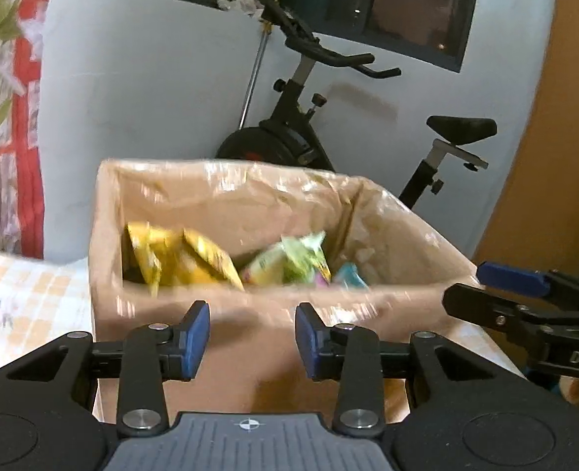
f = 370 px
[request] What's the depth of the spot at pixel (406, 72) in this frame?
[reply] ~131.8 centimetres
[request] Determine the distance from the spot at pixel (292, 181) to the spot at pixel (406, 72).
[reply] ~119.5 centimetres
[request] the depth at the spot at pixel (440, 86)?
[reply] ~126.1 centimetres
